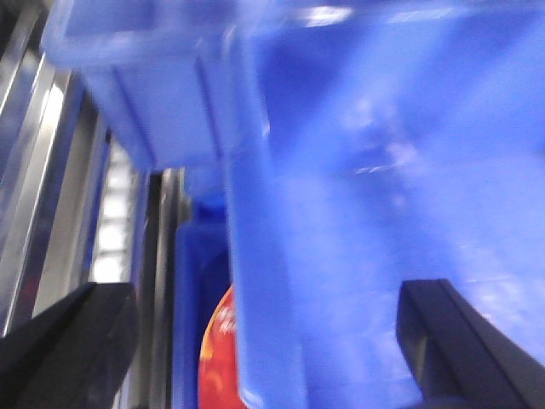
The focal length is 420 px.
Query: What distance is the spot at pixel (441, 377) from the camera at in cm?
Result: 8.6
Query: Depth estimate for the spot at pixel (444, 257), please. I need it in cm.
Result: 35.6
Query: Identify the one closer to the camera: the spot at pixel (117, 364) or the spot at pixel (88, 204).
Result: spot at pixel (117, 364)
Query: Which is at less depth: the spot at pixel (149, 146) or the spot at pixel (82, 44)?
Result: spot at pixel (82, 44)
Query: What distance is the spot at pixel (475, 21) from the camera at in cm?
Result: 29.4
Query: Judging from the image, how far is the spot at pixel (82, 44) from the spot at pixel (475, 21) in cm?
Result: 28.6
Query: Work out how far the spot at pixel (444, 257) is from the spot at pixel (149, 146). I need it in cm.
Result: 30.2
